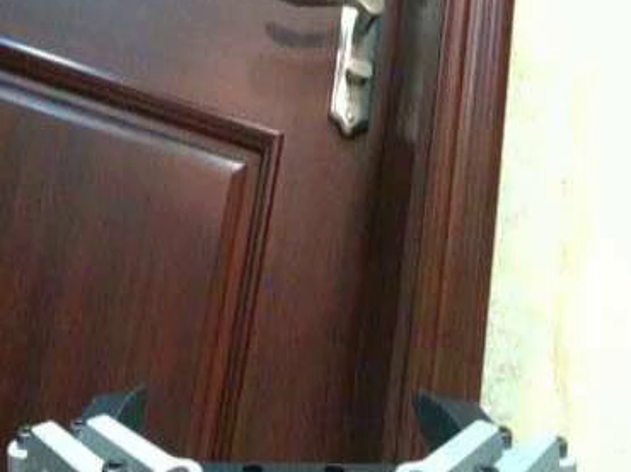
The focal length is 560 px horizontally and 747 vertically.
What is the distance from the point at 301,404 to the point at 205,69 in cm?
29.0

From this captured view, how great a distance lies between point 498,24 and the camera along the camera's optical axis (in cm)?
55.8

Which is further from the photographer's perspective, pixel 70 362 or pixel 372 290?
pixel 372 290

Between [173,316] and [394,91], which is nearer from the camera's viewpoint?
[173,316]

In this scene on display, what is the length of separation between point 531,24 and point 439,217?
196 millimetres

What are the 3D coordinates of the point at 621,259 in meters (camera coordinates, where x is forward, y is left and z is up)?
(0.574, -0.293, -0.017)

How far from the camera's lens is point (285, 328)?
1.917 ft

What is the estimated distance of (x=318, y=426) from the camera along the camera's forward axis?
1.898 ft

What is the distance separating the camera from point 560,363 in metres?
0.54

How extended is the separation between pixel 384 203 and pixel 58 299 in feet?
1.12

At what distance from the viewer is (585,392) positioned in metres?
0.54

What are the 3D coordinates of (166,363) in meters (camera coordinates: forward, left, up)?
(0.551, 0.152, -0.097)

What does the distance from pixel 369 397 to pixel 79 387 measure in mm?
283

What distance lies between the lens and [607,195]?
582mm

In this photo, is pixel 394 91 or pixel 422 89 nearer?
pixel 422 89

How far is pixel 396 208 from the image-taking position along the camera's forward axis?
0.57 m

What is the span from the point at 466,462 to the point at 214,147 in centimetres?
48.5

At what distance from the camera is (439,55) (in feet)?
1.82

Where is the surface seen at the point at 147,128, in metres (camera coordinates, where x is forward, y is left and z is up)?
(0.578, 0.181, 0.086)

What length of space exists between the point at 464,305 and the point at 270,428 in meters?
0.21

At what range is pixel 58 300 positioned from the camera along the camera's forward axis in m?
0.53
